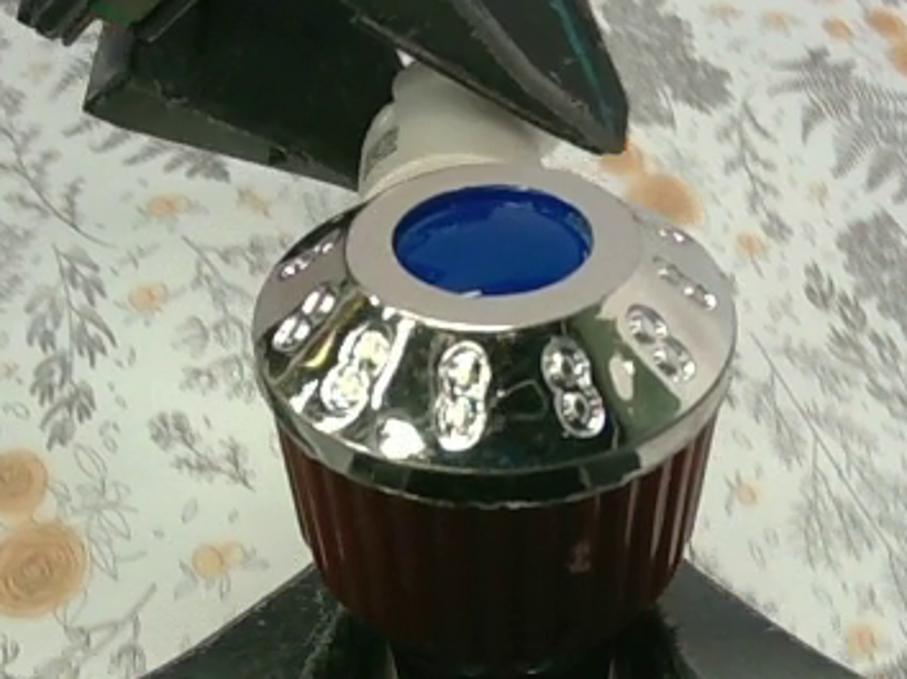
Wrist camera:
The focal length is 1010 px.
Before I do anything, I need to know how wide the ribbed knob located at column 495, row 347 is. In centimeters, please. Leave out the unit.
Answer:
3.6
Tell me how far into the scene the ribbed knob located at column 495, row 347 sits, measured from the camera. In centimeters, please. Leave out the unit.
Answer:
7.3
